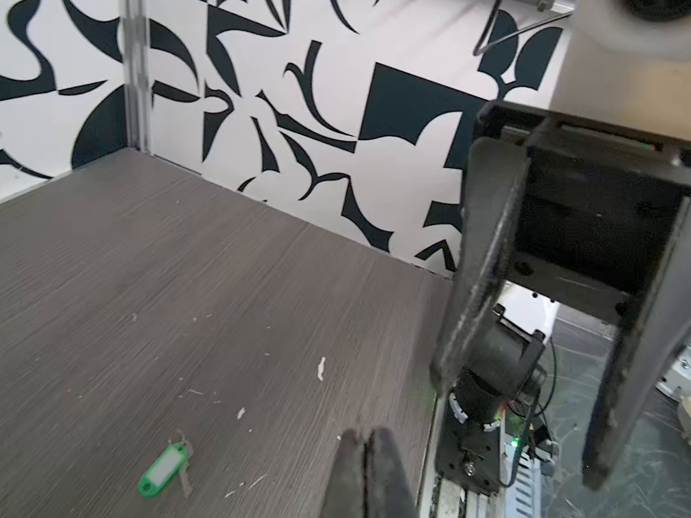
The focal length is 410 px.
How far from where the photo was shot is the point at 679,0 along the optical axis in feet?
0.280

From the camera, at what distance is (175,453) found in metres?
0.433

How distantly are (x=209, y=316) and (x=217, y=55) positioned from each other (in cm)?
47.5

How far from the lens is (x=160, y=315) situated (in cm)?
56.1

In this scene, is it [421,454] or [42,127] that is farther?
[42,127]

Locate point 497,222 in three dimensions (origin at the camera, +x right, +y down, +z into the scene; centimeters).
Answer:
(4.9, -1.1, 12.9)

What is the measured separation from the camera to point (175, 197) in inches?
30.27

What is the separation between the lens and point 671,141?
5.09 inches

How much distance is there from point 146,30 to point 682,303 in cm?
93.2

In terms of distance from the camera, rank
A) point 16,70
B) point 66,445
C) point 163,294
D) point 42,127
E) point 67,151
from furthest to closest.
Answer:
1. point 67,151
2. point 42,127
3. point 16,70
4. point 163,294
5. point 66,445

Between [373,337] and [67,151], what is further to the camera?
[67,151]

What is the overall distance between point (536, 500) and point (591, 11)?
506mm

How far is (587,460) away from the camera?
10.7cm

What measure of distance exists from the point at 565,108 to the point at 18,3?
2.572ft

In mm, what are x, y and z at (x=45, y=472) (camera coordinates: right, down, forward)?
(-270, 179, 405)

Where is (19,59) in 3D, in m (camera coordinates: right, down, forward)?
(-0.500, -0.289, 0.634)

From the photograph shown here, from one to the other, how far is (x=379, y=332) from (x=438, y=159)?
0.305 metres

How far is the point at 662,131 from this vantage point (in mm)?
132

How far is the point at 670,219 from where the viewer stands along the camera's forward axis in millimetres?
128

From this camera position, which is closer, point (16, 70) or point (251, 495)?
point (251, 495)

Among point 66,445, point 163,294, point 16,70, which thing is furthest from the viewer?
point 16,70

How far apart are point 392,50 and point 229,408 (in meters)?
0.545

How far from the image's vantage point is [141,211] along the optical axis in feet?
2.345
